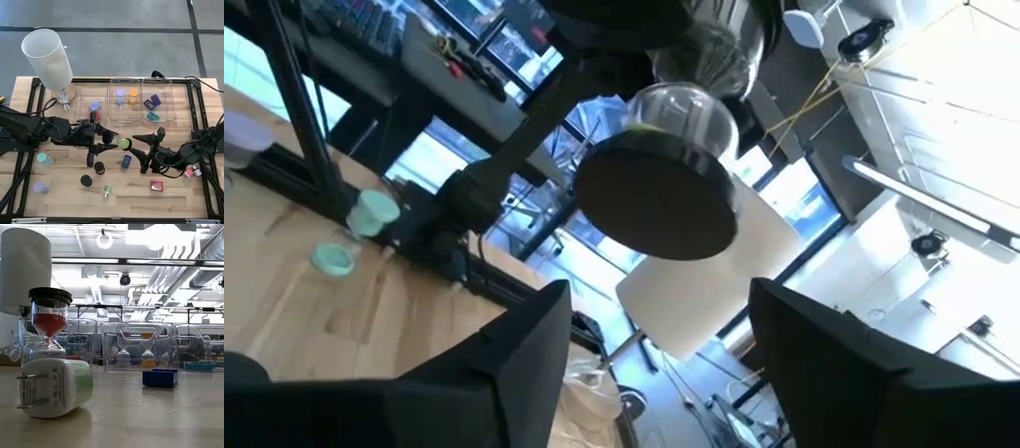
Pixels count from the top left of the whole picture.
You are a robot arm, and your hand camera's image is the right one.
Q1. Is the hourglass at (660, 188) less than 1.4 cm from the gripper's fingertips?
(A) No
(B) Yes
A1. (A)

